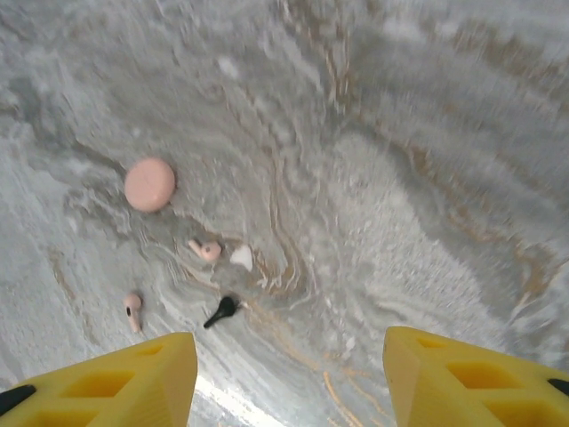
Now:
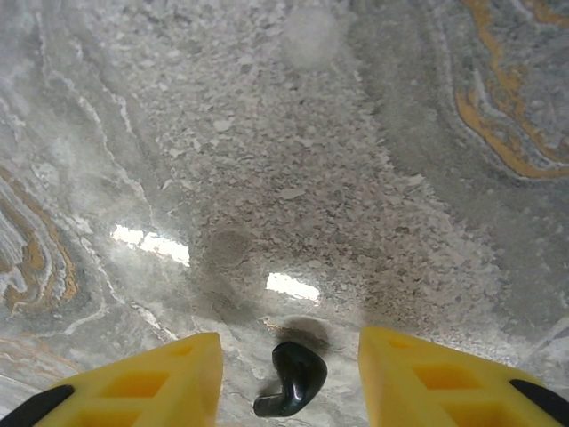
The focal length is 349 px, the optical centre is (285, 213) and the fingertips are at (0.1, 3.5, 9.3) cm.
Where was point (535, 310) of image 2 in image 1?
[501, 302]
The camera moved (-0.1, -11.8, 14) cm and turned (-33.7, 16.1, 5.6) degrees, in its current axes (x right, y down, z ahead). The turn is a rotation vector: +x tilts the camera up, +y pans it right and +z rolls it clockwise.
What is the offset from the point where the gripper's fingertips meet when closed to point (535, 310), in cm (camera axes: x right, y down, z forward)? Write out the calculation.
Match in image 1: (501, 302)
Lens distortion: small
With the camera's turn undone = (501, 302) rotated by (33.7, -16.1, -5.6) degrees = (384, 75)
Shift in y = 75 - 310 = -235 px
Pixels from centre = 75 - 213 = -138 px
Depth = (focal length * move down - pixels from centre * move ahead) / shift = (349 * (-11.8) - (-138) * 14) / (-235) = (-4118.2 - (-1932)) / (-235) = -2186.2 / (-235) = 9.3 cm
Right of the camera = (x - centre x) * depth / focal length = (535 - 285) * 9.3 / 349 = 6.7 cm
Down from the camera = (y - centre y) * depth / focal length = (310 - 213) * 9.3 / 349 = 2.6 cm
Offset = (right, down, depth) - fingertips = (6.7, 2.6, 9.3) - (0.1, 3.5, 9.3) = (6.6, -0.9, 0.0) cm
Is that point where the fingertips would close? no
